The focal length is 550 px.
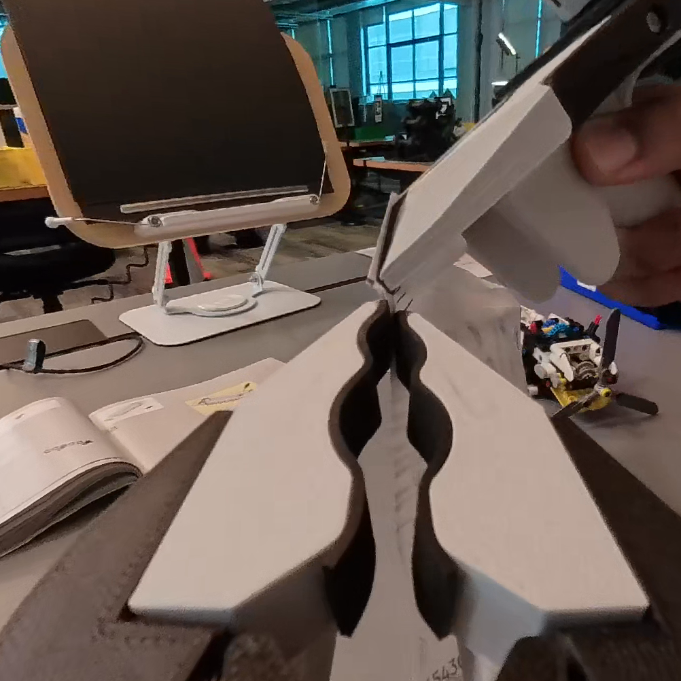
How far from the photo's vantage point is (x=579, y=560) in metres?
0.066

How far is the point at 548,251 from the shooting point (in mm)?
150

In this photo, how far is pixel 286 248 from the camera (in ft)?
14.141

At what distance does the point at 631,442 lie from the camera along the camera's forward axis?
1.285 ft

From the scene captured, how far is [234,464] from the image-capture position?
86mm

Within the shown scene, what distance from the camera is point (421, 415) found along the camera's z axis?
105 mm

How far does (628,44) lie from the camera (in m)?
0.136

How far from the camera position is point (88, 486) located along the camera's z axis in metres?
0.369

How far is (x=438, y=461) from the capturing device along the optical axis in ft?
0.314
